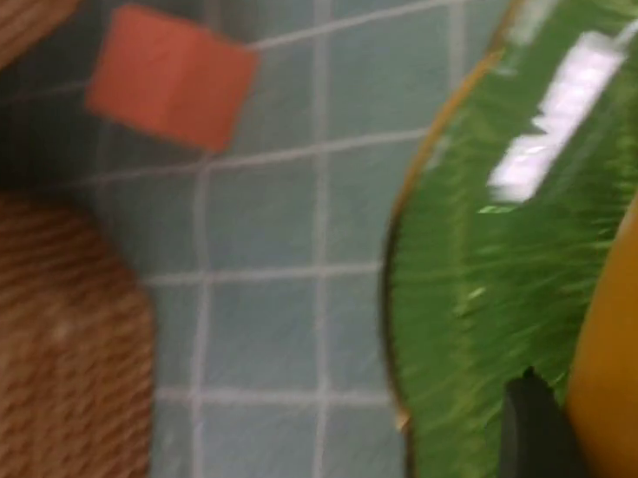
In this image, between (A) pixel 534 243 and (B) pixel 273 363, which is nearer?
(A) pixel 534 243

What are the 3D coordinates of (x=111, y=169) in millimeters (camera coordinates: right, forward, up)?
(-80, 308, 27)

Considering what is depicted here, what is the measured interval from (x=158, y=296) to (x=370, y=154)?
0.102 m

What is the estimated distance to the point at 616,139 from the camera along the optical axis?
0.614 feet

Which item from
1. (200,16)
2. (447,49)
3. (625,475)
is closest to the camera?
(625,475)

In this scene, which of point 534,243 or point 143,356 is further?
point 143,356

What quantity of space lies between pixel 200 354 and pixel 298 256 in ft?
0.182

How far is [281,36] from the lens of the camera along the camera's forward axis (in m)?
0.268

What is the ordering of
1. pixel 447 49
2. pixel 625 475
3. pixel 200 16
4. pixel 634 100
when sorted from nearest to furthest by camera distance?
pixel 625 475 < pixel 634 100 < pixel 447 49 < pixel 200 16

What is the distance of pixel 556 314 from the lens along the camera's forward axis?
188 mm

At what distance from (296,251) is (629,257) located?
17.4 centimetres

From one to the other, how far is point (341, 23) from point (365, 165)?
48 millimetres

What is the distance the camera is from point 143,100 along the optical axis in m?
0.258

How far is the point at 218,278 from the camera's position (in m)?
0.282

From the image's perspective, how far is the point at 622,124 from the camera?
0.187m

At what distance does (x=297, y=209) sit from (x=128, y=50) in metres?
0.075

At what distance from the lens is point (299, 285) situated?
0.858 feet

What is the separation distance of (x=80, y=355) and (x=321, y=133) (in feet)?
0.343

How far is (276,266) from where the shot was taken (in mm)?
267

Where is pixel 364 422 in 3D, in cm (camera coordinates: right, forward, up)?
(1.4, 24.6, -5.8)

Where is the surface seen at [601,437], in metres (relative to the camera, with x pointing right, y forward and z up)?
(0.033, 0.091, -0.023)

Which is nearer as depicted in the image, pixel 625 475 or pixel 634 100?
pixel 625 475

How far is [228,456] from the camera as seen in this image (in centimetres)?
27.5
